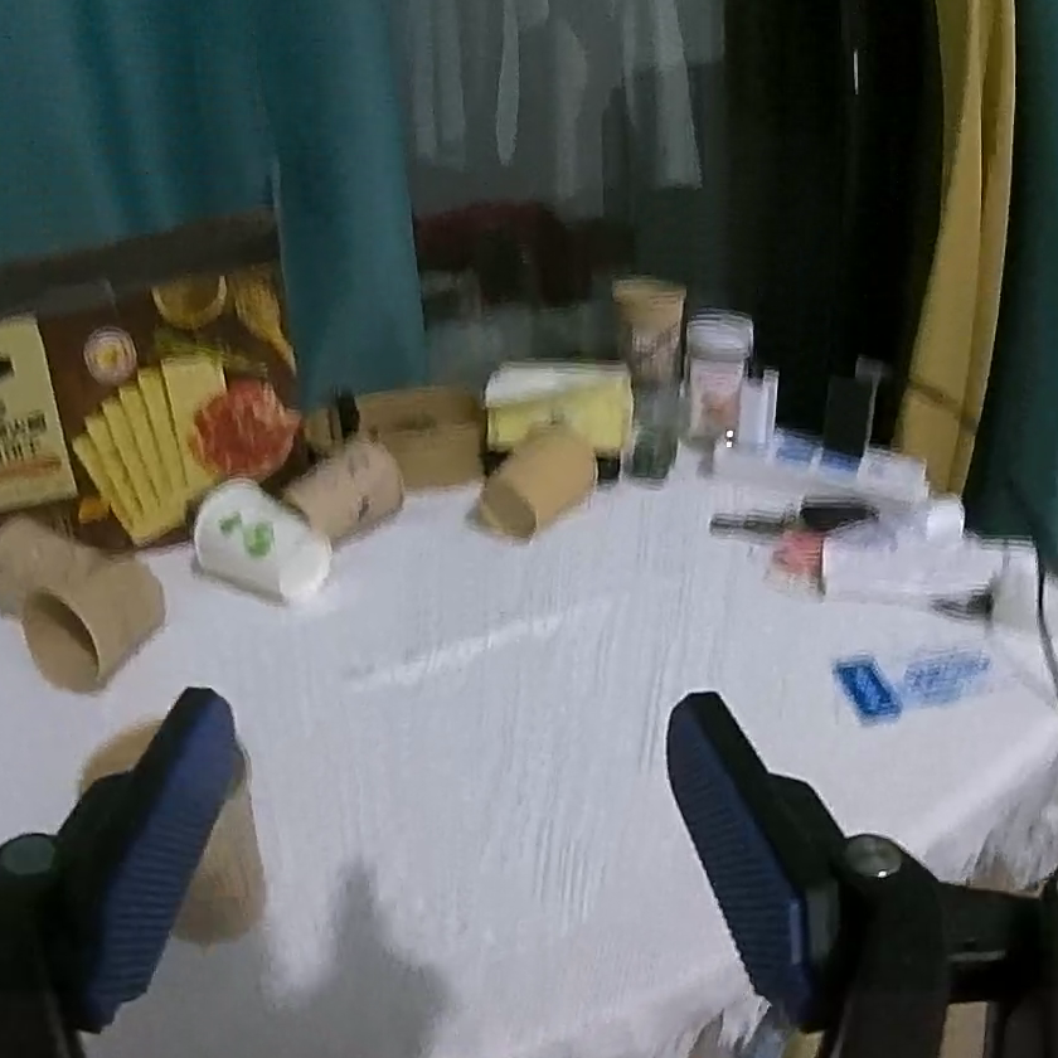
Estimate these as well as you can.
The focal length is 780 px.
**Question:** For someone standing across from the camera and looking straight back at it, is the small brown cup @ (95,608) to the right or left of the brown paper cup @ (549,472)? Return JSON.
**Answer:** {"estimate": "right"}

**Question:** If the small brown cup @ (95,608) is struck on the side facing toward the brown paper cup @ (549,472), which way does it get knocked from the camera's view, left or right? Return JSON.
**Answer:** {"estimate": "left"}

